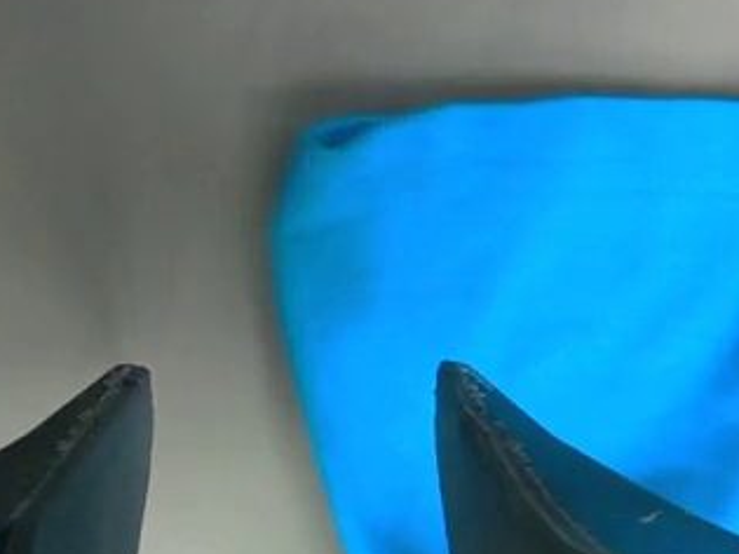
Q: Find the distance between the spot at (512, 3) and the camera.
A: I'd say 15.0 cm.
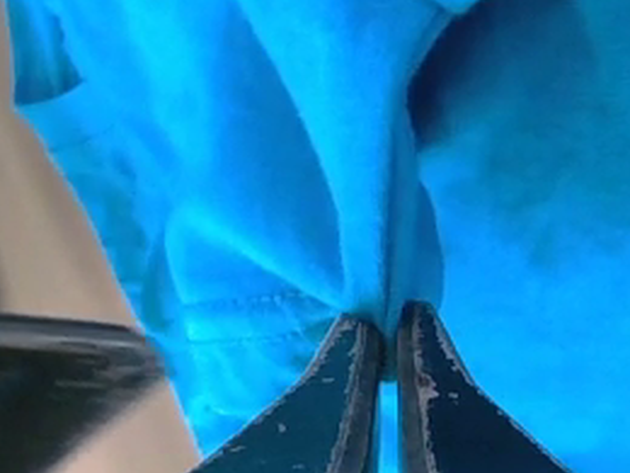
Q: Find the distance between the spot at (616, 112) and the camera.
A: I'd say 14.8 cm.
